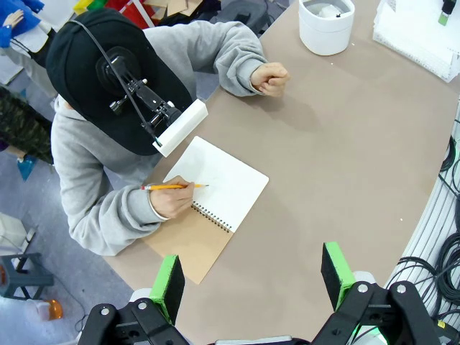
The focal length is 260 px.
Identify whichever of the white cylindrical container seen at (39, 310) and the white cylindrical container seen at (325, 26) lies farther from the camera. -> the white cylindrical container seen at (39, 310)
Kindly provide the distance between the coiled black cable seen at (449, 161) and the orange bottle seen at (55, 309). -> roughly 93.2 inches
